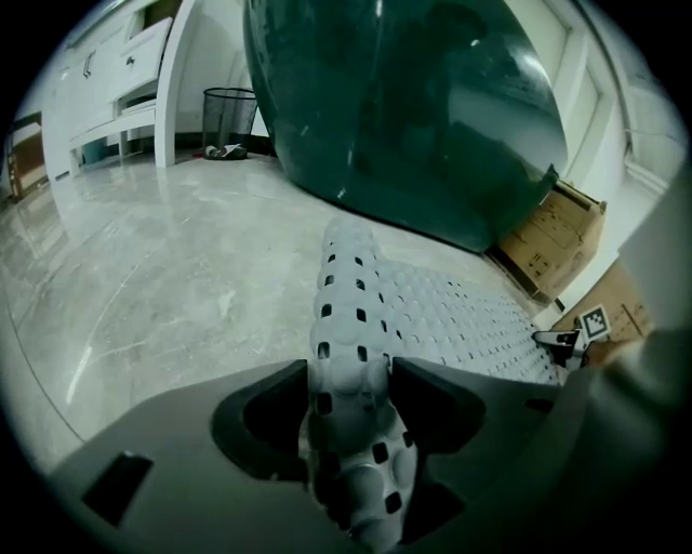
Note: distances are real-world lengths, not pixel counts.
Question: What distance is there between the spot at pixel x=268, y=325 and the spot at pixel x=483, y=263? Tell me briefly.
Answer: Straight line: 28.9 inches.

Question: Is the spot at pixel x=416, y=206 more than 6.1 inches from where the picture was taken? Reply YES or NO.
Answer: YES

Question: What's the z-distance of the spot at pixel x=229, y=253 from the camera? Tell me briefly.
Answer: Estimated at 6.3 inches.

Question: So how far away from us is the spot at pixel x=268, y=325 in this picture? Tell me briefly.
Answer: 4.8 inches or so.

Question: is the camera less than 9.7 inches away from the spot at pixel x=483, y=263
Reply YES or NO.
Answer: NO

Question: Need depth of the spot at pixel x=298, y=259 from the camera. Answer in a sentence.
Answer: It's 7.6 inches away.

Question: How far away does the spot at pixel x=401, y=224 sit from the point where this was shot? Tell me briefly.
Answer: Close to 15.6 inches.

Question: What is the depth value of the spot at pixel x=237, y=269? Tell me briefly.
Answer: Close to 5.9 inches.

